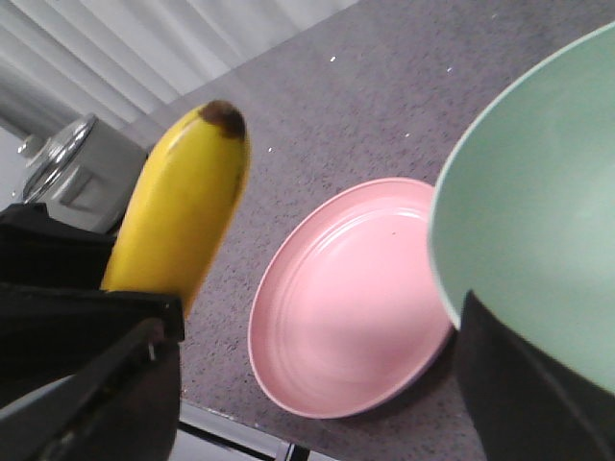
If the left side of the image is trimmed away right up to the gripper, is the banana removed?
yes
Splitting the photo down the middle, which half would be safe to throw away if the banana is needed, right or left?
right
